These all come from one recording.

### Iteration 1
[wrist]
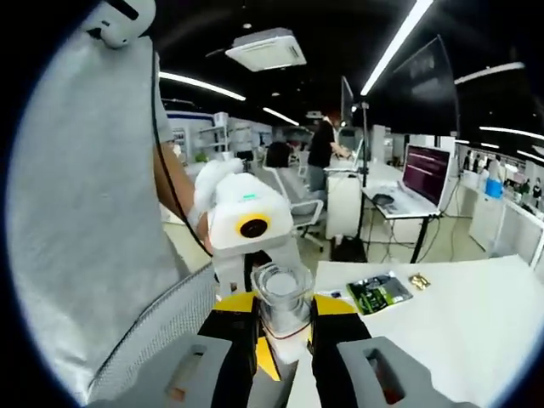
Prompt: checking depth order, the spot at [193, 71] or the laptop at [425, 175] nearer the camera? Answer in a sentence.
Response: The laptop at [425, 175] is nearer.


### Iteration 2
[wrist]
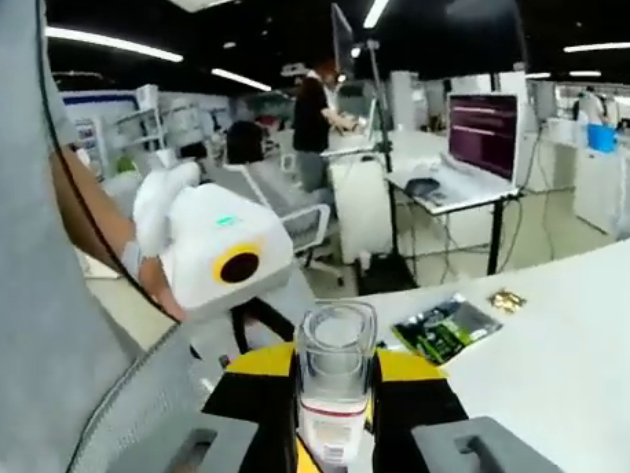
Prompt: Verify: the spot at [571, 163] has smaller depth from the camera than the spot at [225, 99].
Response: Yes

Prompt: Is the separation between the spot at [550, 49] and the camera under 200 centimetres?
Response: No

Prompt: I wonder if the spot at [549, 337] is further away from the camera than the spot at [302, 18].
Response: No

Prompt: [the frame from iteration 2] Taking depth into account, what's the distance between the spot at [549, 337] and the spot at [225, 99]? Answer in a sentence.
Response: I get 585.4 centimetres.

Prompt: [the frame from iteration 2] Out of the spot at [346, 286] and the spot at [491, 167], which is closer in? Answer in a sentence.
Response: The spot at [491, 167] is closer to the camera.

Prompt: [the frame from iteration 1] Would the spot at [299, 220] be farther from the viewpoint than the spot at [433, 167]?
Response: Yes

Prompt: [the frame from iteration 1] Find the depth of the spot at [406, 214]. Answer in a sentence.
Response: I'd estimate 52.3 centimetres.

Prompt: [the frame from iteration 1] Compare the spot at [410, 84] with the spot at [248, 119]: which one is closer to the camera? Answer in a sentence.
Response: The spot at [410, 84] is closer to the camera.

